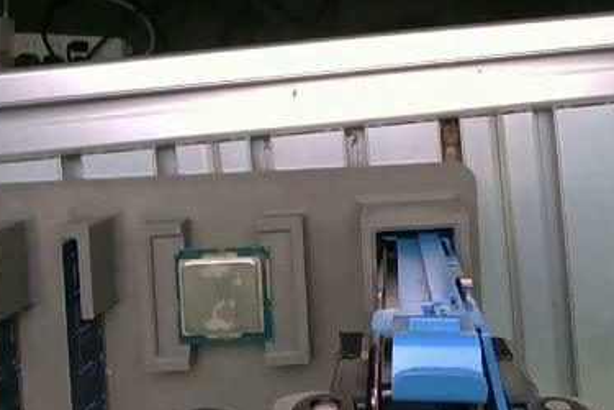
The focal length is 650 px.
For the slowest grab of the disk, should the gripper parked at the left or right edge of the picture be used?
left
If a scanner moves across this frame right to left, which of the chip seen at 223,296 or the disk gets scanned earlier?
the disk
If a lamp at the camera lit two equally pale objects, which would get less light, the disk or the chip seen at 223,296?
the chip
